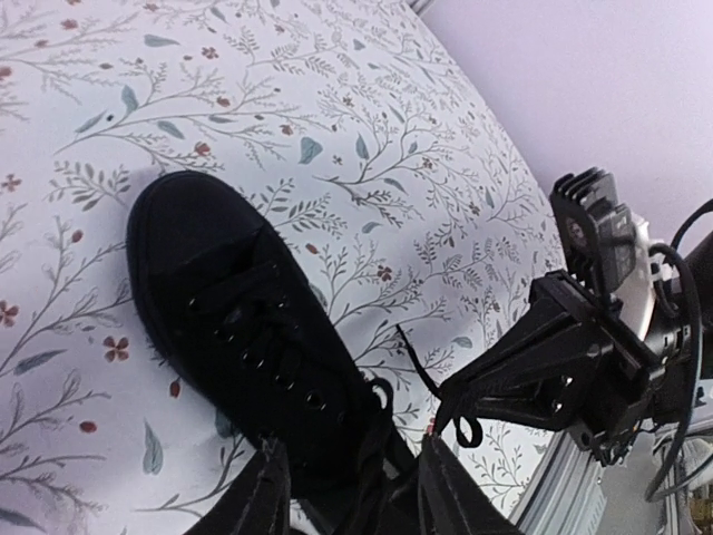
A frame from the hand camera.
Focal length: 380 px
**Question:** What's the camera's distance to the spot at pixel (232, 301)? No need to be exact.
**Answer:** approx. 16 cm

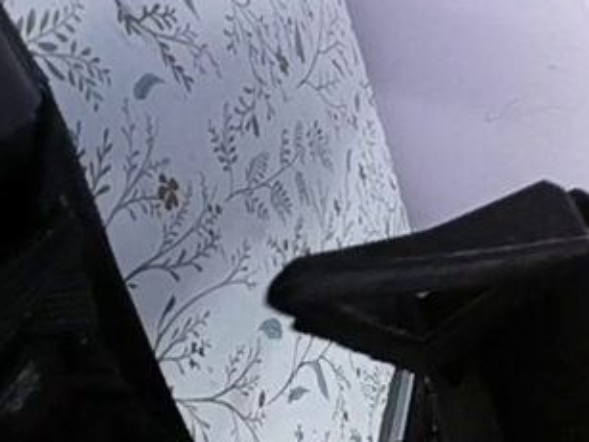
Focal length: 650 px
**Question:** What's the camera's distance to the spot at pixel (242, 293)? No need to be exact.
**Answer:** approx. 27 cm

